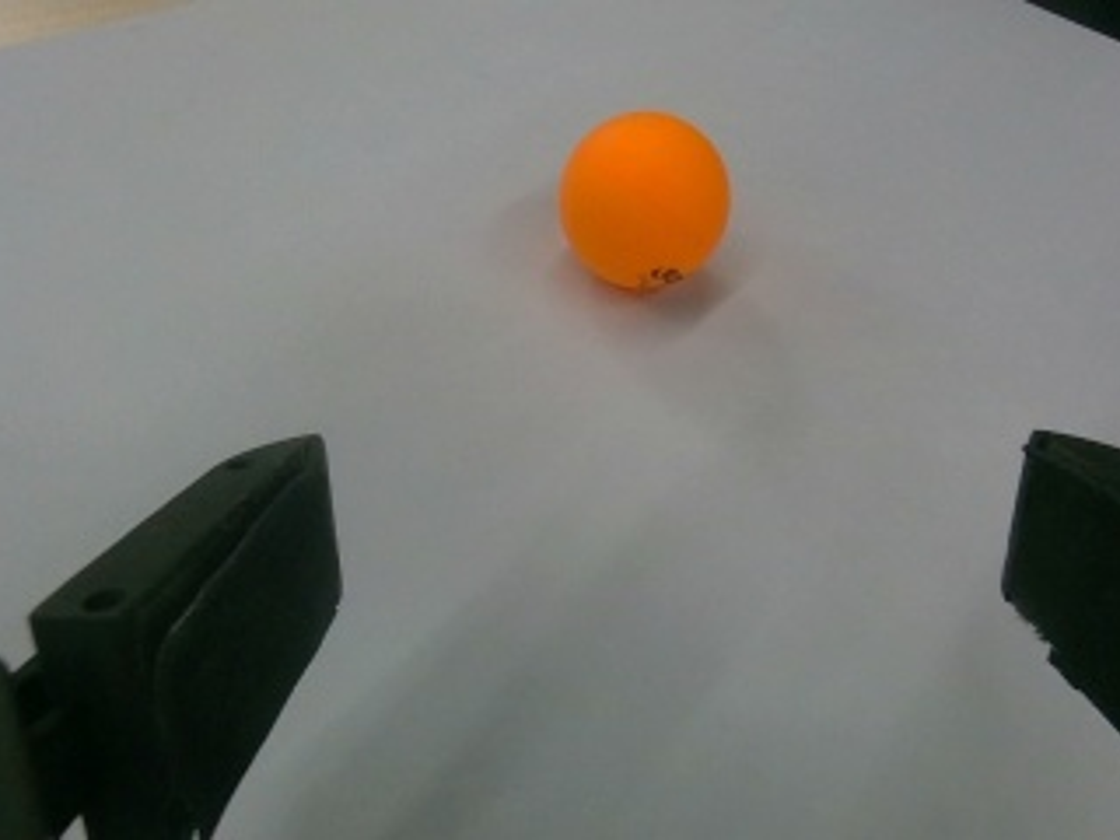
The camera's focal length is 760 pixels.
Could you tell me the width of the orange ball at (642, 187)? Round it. 0.04 metres
